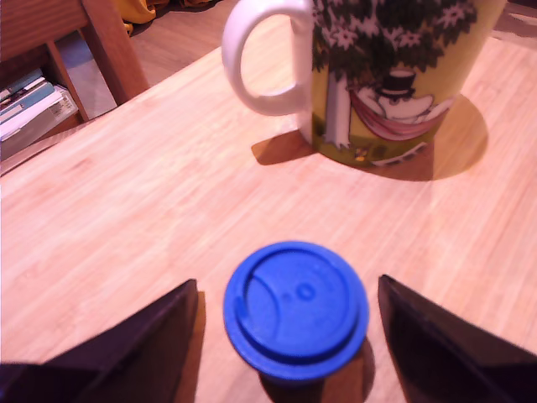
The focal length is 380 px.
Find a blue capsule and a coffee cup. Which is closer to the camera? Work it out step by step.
Blue capsule: at (295, 309), depth ≈ 9.3 cm
Coffee cup: at (394, 75), depth ≈ 13.3 cm
Comparison: 9.3 < 13.3
Answer: blue capsule
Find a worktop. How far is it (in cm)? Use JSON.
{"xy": [126, 193], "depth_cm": 16.6}
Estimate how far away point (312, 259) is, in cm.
10.2
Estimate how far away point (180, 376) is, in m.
0.110
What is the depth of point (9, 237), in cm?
15.2
